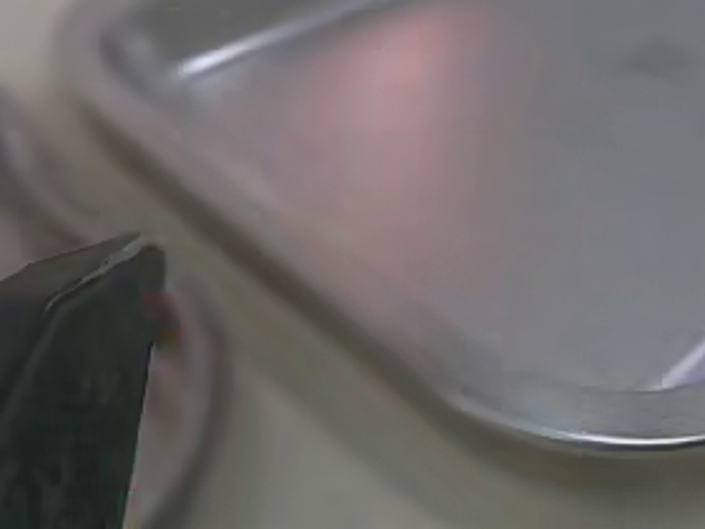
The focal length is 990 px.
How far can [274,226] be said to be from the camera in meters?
0.195

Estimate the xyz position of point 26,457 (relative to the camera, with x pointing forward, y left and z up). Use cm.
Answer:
(7.0, 2.2, -1.3)

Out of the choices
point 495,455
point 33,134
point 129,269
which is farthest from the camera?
point 33,134

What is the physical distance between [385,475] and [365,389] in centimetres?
2.0

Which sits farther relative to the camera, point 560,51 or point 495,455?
point 560,51

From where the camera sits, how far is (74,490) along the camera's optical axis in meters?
0.078

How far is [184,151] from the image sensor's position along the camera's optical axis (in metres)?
0.215

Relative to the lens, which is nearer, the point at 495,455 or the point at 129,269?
the point at 129,269

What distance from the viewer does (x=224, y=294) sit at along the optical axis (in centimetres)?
20.7

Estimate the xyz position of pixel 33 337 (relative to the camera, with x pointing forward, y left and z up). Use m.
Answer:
(0.074, 0.023, -0.005)

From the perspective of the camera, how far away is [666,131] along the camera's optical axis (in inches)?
9.89

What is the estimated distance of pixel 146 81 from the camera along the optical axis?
0.268 m

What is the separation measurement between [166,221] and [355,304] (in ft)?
0.218

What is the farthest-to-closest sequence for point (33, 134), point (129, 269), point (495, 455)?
point (33, 134)
point (495, 455)
point (129, 269)

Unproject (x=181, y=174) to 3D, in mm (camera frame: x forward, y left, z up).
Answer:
(211, 35, 19)

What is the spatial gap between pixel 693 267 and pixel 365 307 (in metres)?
0.083

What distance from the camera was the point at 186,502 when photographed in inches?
6.49

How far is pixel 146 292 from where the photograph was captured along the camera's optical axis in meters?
0.099

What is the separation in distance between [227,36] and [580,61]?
0.104 metres

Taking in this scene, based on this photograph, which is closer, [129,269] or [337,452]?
[129,269]

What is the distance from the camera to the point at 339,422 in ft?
0.589

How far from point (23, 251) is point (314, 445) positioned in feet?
0.274

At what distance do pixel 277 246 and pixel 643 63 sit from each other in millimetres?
140
